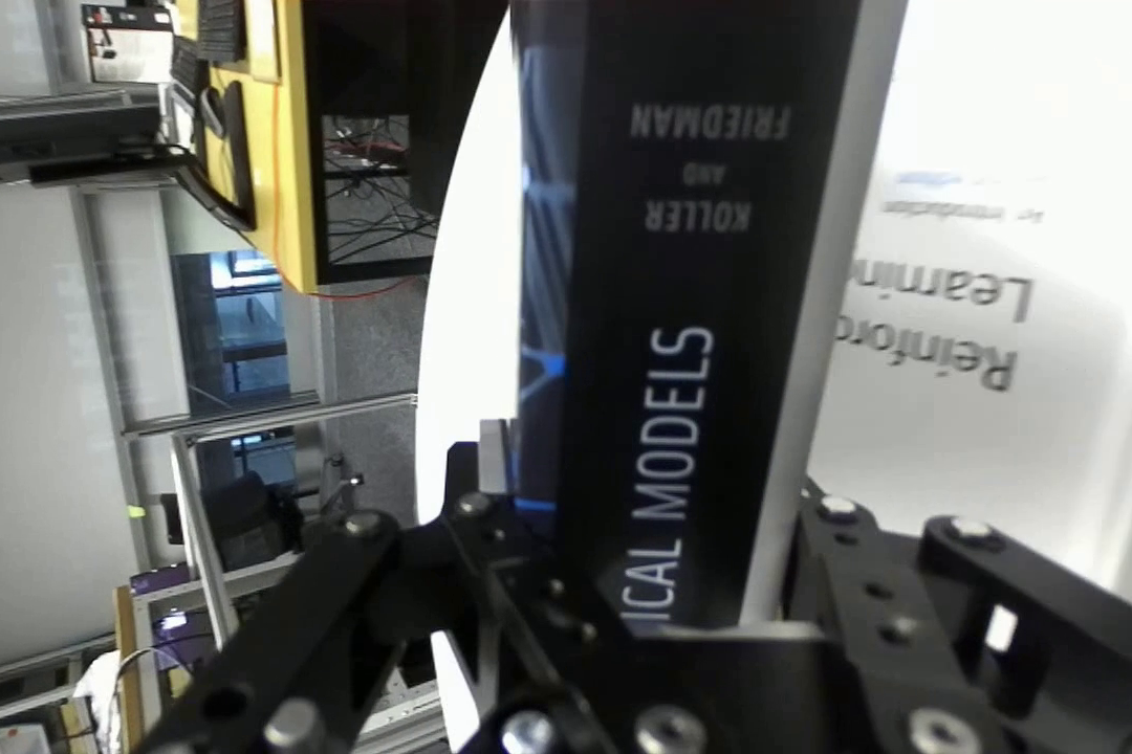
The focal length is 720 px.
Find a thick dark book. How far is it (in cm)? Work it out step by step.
Location: (693, 202)
Edges: (522, 315), (834, 315)
Size in pixels = 834 - 522 = 312 px
Real size ≈ 4.5 cm
Depth = focal length · real size / size in pixels = 720 · 4.5 / 312 = 10.4 cm
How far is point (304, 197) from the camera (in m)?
1.07
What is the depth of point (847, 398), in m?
0.23
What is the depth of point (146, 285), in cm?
356.2
